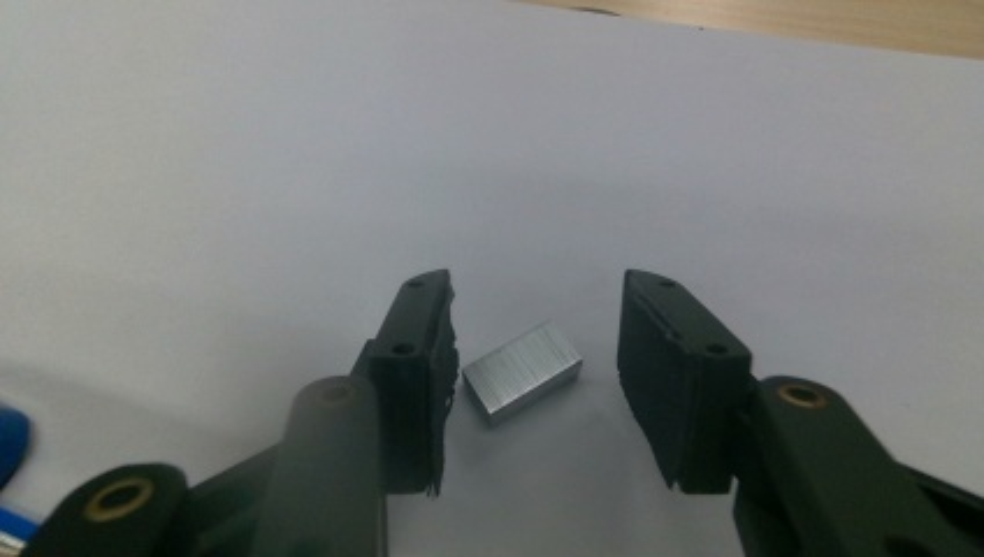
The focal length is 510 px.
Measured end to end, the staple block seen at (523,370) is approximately 2.5 cm.
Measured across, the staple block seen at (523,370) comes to 1.3 cm.
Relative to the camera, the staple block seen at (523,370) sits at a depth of 10.9 cm.
